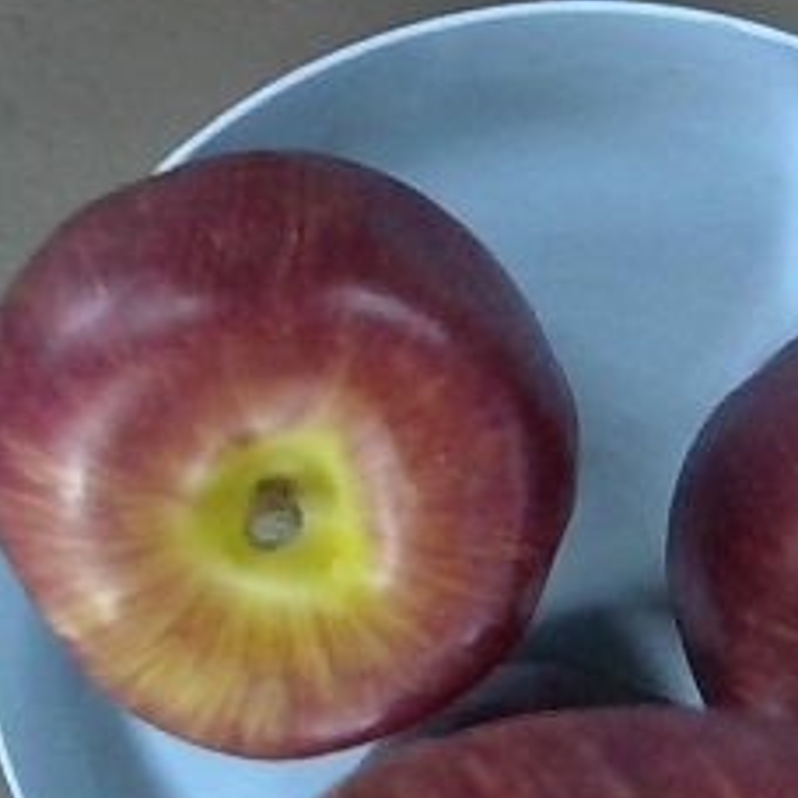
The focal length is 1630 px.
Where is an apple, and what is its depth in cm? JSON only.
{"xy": [278, 418], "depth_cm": 18.9}
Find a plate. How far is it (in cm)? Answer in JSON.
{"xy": [698, 183], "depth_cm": 24.8}
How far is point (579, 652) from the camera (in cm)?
26.4
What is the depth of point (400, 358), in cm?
18.8
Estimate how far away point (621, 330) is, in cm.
25.5
